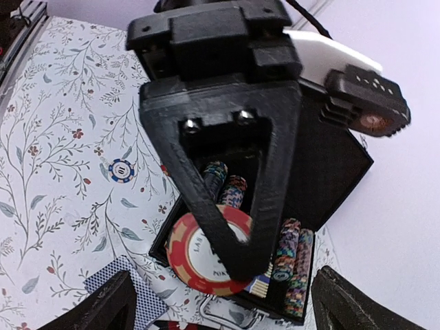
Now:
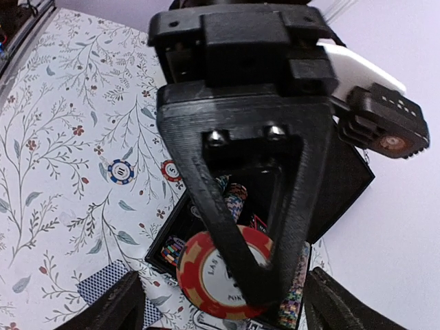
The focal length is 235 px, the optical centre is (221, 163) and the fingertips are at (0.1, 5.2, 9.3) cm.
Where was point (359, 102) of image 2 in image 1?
[333, 84]
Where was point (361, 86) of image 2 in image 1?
[336, 68]
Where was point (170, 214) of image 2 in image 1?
[172, 209]
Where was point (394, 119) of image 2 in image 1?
[369, 97]
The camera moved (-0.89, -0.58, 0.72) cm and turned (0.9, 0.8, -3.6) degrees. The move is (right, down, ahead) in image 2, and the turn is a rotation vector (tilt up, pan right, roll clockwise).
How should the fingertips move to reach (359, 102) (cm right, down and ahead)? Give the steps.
Same point in image 1: (333, 84)
Lens distortion: too large to triangulate
Depth ≈ 9.9 cm
Right of the camera ≈ 6.8 cm
Down from the camera ≈ -3.0 cm
Offset = (right, down, depth) − fingertips = (6.8, -3.0, 9.9) − (0.1, 5.2, 9.3) = (6.7, -8.2, 0.6) cm
If I closed now, would that point be between the fingertips? no
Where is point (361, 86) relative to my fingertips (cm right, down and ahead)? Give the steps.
Same point in image 1: (336, 68)
Lens distortion: too large to triangulate
Depth ≈ 10.4 cm
Right of the camera ≈ 7.4 cm
Down from the camera ≈ -4.1 cm
Offset = (right, down, depth) − fingertips = (7.4, -4.1, 10.4) − (0.1, 5.2, 9.3) = (7.3, -9.3, 1.1) cm
If I closed now, would that point be between the fingertips? no
